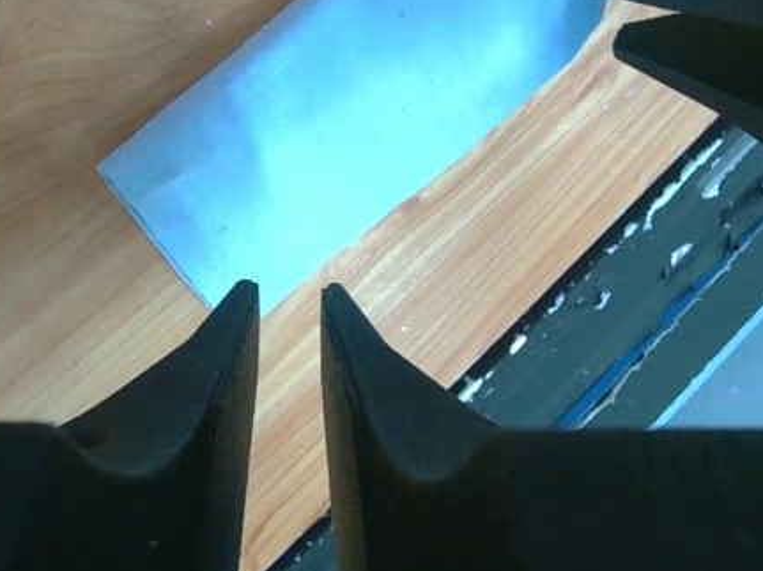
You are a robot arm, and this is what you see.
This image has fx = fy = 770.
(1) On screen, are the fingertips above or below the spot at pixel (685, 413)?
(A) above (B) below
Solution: A
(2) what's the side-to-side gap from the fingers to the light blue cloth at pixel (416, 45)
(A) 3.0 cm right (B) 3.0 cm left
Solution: A
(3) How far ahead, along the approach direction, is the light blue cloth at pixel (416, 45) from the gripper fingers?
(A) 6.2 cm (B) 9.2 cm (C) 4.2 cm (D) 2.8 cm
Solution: A
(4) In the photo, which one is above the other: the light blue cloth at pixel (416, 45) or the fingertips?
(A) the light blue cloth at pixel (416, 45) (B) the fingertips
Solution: A
